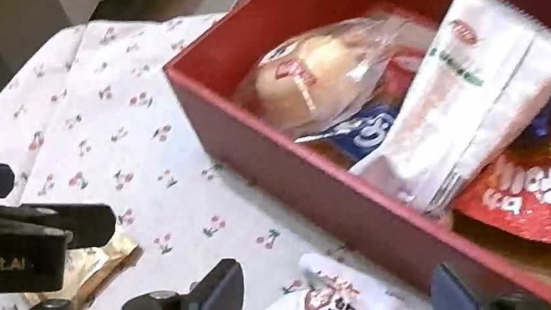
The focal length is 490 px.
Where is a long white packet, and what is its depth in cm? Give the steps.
Pixel: (477, 101)
Edge pixels: (414, 79), (514, 138)
Apparent span = sqrt((514 - 414)**2 + (138 - 79)**2) = 116 px
True span ~ 5.8 cm
Distance from the camera = focal length * true span / apparent span = 490 * 5.8 / 116 = 24.5 cm
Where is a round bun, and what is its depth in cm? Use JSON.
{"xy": [312, 88], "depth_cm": 25.4}
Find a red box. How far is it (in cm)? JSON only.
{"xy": [266, 154], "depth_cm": 23.9}
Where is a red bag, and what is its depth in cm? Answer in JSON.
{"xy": [544, 187], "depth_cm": 24.7}
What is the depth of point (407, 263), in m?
0.223
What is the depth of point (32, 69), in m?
0.361
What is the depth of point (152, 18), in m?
0.908
